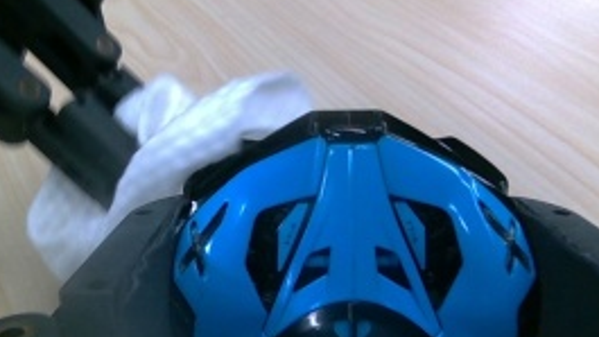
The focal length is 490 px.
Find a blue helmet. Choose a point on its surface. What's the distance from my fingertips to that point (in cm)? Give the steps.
Where the fingertips would meet: at (340, 227), depth: about 11.2 cm
Blue helmet: at (353, 272), depth: about 7.4 cm
Forward = object depth - fingertip depth = 7.4 - 11.2 = -3.8 cm
Right of the fingertips: about -0.1 cm
Down from the fingertips: about 0.5 cm
Straight-line distance = sqrt(forward^2 + right^2 + down^2) = sqrt((-3.8)^2 + (-0.1)^2 + 0.5^2) = 3.8 cm
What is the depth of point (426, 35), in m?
0.310
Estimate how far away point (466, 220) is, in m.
0.077
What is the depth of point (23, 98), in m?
0.115
